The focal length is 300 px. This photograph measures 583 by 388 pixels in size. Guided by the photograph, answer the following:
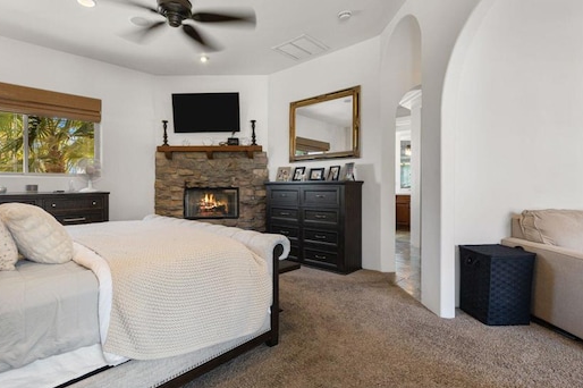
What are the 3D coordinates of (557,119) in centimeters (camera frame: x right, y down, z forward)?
(225, -64, 270)

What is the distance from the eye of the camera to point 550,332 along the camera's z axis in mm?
2256

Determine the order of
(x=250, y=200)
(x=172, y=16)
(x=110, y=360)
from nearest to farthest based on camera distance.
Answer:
(x=110, y=360)
(x=172, y=16)
(x=250, y=200)

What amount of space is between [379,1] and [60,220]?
414cm

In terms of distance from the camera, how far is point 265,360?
1.79 m

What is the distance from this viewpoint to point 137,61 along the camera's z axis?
410 centimetres

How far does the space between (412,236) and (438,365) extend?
152 inches

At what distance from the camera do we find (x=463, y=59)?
91.4 inches

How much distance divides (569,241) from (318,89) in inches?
123

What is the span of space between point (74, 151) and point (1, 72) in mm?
1147

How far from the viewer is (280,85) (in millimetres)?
4624

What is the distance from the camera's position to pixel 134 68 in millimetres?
4346

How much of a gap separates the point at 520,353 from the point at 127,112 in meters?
5.05

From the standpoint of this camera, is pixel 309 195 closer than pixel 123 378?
No

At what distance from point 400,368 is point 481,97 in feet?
7.29

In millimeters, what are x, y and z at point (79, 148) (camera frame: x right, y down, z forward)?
(-2959, -642, 4005)

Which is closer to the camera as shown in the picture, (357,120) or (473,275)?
(473,275)

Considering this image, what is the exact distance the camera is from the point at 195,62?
418 centimetres

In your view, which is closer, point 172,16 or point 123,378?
point 123,378

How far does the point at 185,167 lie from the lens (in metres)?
4.59

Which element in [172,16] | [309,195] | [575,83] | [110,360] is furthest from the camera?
[309,195]

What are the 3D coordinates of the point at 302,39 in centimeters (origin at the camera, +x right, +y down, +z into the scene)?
(12, -188, 363)

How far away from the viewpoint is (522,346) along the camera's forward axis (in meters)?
2.05
